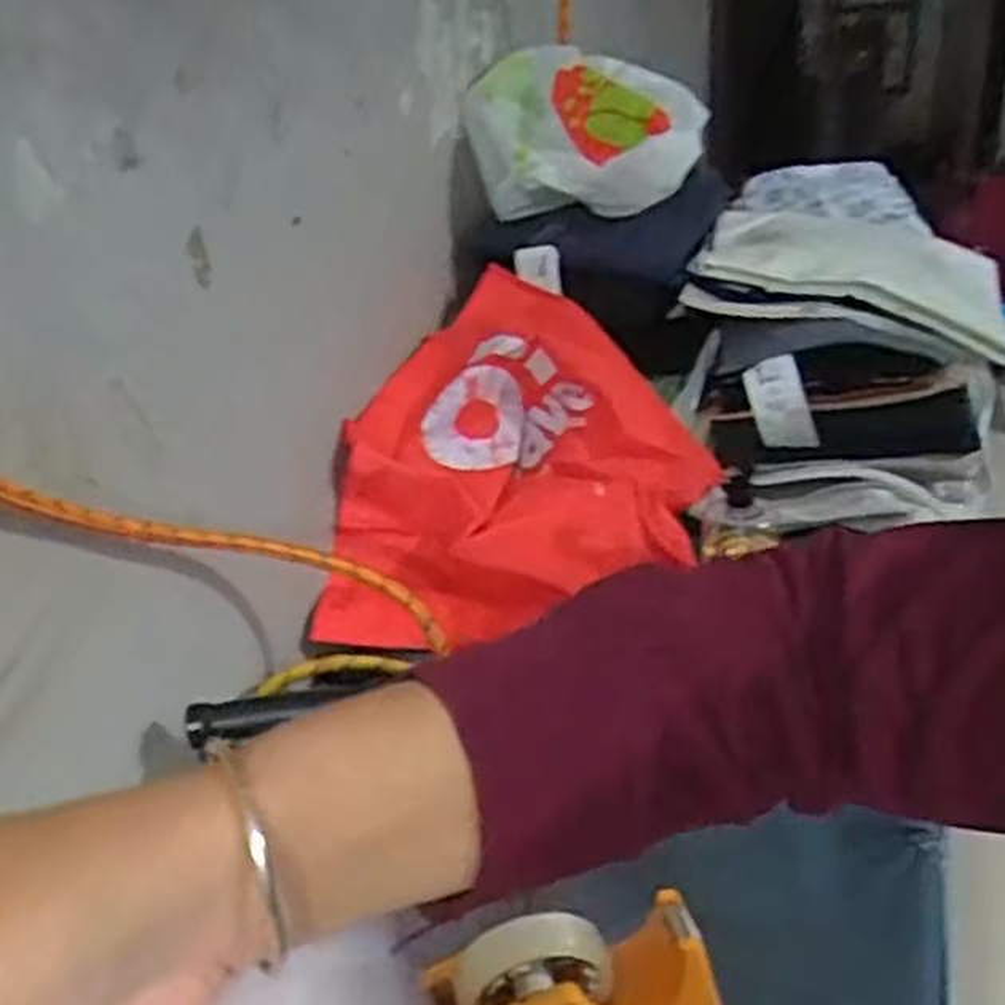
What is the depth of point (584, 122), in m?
1.200
